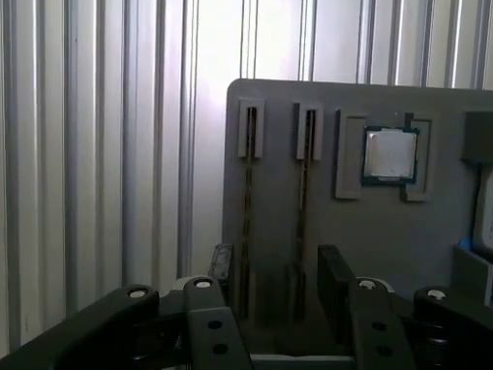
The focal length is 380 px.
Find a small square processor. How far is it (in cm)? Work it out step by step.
Position in the image: (388, 145)
Endpoints: (388, 183), (391, 128)
Size in the image = sqrt((391 - 388)**2 + (183 - 128)**2) = 55 px
True size ~ 3.5 cm
Distance from the camera = focal length * true size / size in the image = 380 * 3.5 / 55 = 24.2 cm
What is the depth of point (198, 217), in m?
0.26
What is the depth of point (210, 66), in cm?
25.2
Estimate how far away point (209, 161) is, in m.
0.26
